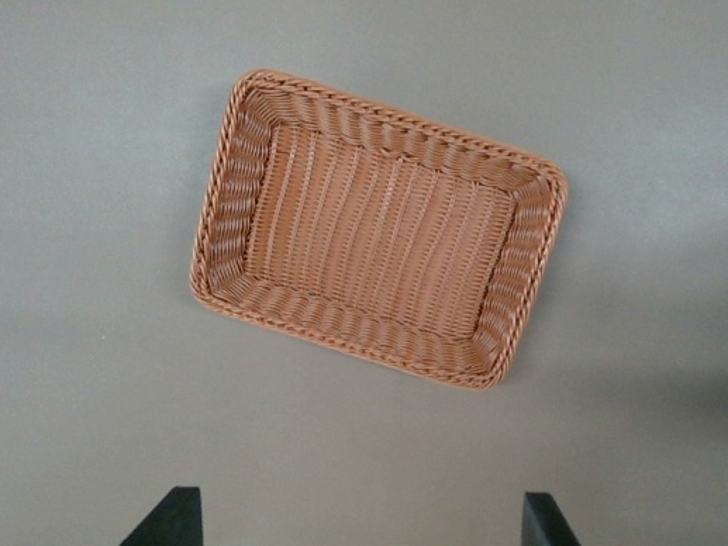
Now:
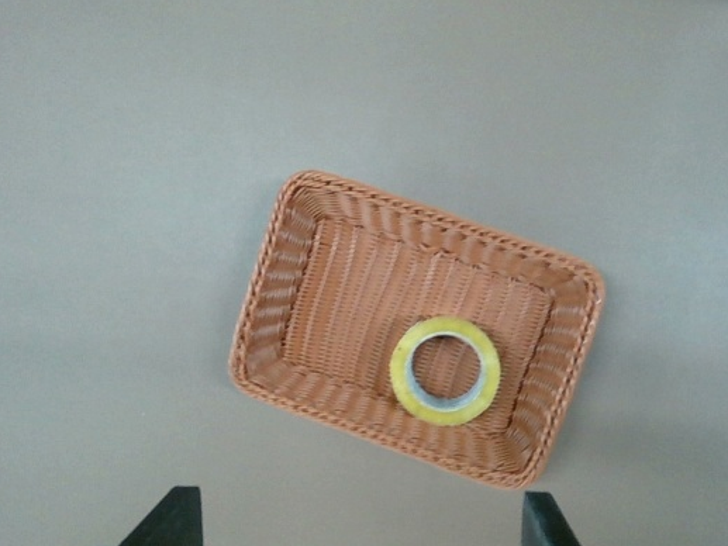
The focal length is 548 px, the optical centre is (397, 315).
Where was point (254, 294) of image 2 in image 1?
[210, 205]
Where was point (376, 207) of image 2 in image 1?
[334, 109]
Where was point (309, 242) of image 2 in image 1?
[265, 150]
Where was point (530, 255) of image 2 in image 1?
[493, 155]
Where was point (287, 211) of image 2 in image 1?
[240, 116]
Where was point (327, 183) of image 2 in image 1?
[280, 83]
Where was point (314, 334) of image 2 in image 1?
[276, 246]
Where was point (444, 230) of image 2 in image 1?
[405, 131]
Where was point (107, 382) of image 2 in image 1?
[63, 305]
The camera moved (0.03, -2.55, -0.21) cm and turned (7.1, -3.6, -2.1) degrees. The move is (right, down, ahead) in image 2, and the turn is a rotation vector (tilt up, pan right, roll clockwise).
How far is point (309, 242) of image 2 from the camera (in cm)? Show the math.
In image 1: (265, 150)
Lens distortion: small
Corrected for the turn = (265, 150) rotated by (-7.1, 3.6, 2.1) degrees = (309, 219)
Shift in y = 219 - 242 = -23 px
Pixels from centre = 219 - 315 = -96 px
Depth = (focal length × move down - pixels from centre × move ahead) / shift = (548 × (-2.55) - (-96) × (-0.21)) / (-23) = (-1397.4 - 20.16) / (-23) = -1417.56 / (-23) = 61.6 cm
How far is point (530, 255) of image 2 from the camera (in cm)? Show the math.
In image 1: (493, 155)
Lens distortion: small
Corrected for the turn = (493, 155) rotated by (-7.1, 3.6, 2.1) degrees = (530, 229)
Shift in y = 229 - 255 = -26 px
Pixels from centre = 229 - 315 = -86 px
Depth = (focal length × move down - pixels from centre × move ahead) / shift = (548 × (-2.55) - (-86) × (-0.21)) / (-26) = (-1397.4 - 18.06) / (-26) = -1415.46 / (-26) = 54.4 cm
